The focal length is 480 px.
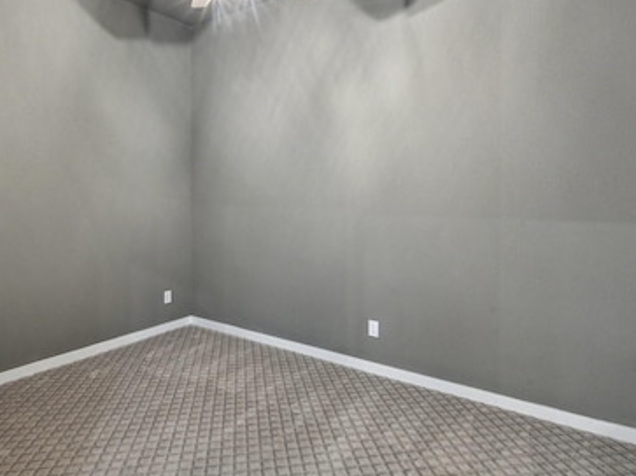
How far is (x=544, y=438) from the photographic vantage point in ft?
9.61

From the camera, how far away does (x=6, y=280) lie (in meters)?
3.08

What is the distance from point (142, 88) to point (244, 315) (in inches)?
88.2

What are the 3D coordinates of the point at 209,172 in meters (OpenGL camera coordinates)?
(-1.05, 0.64, -4.43)

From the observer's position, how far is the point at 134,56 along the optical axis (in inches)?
152

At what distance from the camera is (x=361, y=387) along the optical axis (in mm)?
3455

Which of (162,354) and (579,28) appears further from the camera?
(162,354)

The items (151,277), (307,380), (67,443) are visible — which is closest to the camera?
(67,443)

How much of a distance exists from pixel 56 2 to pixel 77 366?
2.76 m

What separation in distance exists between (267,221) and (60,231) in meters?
1.68

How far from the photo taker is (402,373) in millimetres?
3611

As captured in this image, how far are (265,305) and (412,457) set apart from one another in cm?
191

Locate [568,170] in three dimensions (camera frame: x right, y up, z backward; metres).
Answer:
(1.40, 0.41, -2.94)

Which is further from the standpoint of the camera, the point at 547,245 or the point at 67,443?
the point at 547,245

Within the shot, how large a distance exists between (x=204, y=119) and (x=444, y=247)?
248 centimetres

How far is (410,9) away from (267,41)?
1.26m

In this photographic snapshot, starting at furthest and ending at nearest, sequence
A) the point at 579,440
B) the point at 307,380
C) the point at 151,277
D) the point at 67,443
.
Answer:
1. the point at 151,277
2. the point at 307,380
3. the point at 579,440
4. the point at 67,443

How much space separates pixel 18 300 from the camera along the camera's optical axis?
3.17 meters

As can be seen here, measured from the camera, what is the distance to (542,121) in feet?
9.77

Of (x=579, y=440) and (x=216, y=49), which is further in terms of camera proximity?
(x=216, y=49)

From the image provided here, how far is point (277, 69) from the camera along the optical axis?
3945 mm

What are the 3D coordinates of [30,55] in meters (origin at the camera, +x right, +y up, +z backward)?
(-2.08, 1.32, -3.07)

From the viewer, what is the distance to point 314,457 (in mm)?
2558
